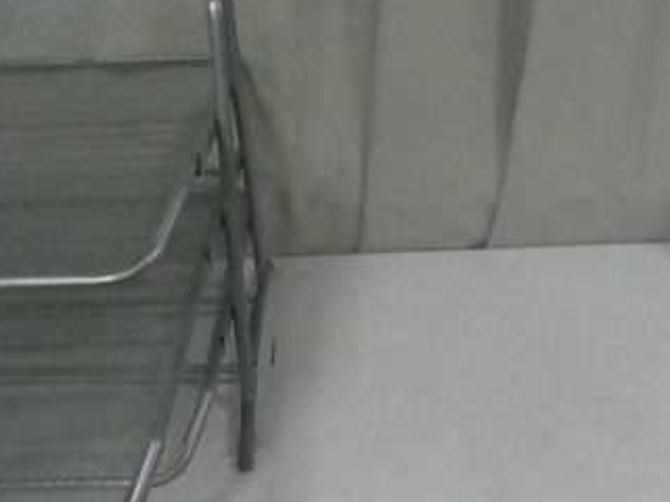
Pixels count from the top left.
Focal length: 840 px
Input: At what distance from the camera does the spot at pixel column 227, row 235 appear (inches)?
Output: 19.7
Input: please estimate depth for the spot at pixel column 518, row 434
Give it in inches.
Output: 20.9
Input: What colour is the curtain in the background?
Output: Light grey-beige
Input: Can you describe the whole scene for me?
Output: A tiered metal rack with mesh shelves and tubular legs fills the left side, cut off by the edge of the view. It stands on a plain, pale surface that is mostly empty to the right. Behind it hangs a light curtain with vertical folds.
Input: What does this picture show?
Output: It shows part of a metal rack with mesh shelves standing on a pale surface in front of a curtain.
